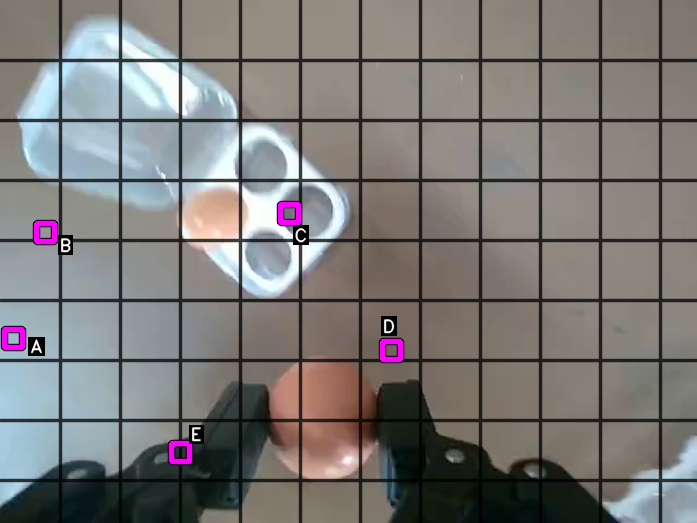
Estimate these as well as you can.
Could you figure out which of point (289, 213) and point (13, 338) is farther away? Point (13, 338) is farther.
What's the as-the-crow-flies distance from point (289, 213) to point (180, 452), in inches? It's about 9.4 inches.
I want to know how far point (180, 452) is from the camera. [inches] 3.9 inches from the camera.
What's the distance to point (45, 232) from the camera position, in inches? I'd estimate 15.2 inches.
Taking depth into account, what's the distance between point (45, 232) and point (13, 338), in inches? approx 4.9 inches
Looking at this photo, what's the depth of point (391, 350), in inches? The depth is 13.8 inches.
